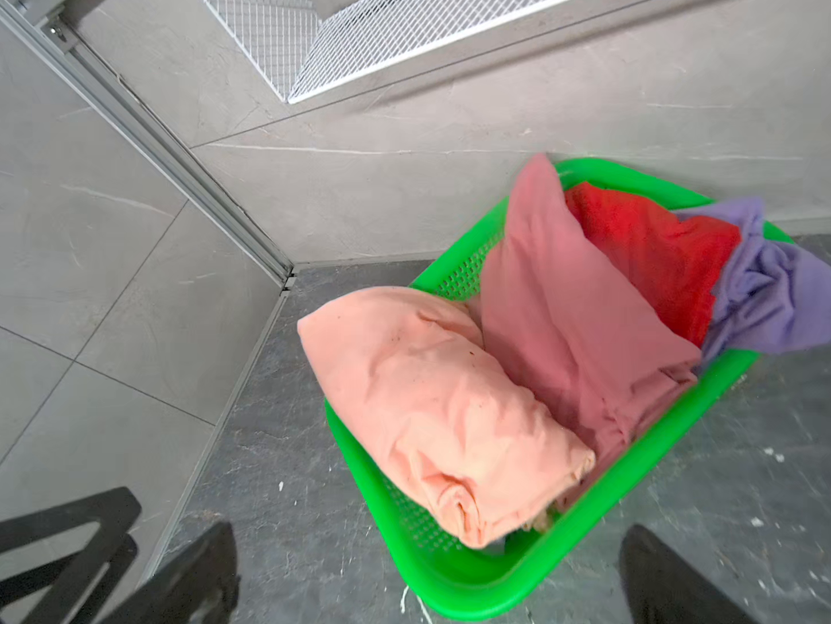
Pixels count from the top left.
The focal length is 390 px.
I'm curious how wide the peach cloth near column 460, row 435 is.
A. 125 mm B. 247 mm

A

How long is the peach cloth near column 460, row 435, measured along its longest visible side?
A. 379 mm B. 236 mm C. 147 mm

B

how far apart the green basket near column 471, row 584 and the fabric near column 578, row 340
A. 720 mm B. 183 mm C. 363 mm

B

